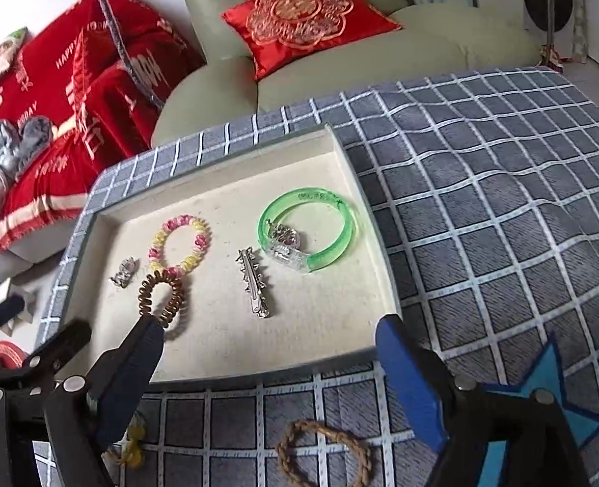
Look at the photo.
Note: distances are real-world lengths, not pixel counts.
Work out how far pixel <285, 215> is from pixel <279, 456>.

Approx. 18.9 cm

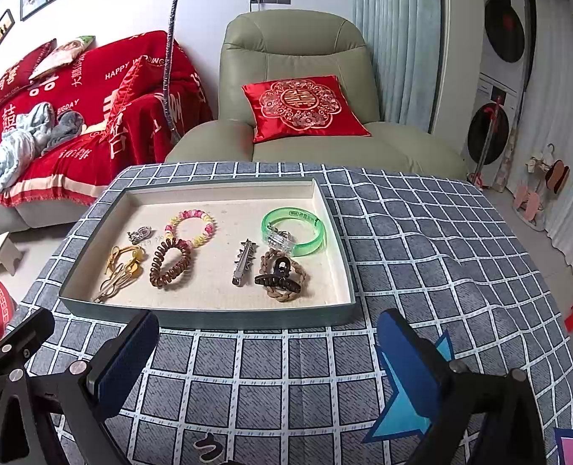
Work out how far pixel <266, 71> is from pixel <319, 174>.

Approx. 86.9 cm

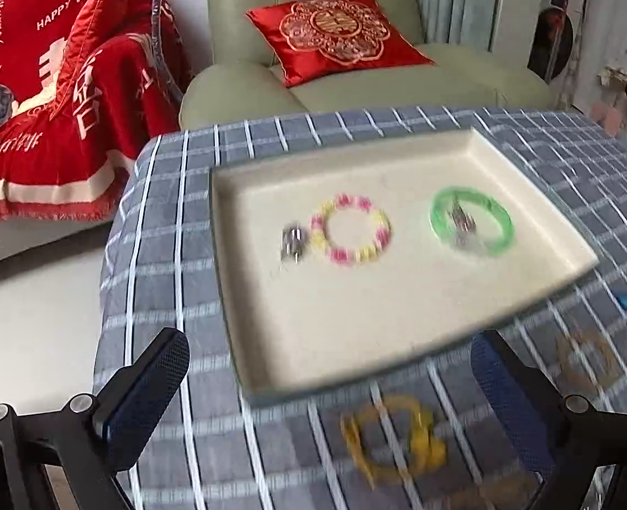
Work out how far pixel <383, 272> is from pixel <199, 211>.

Approx. 17.4 cm

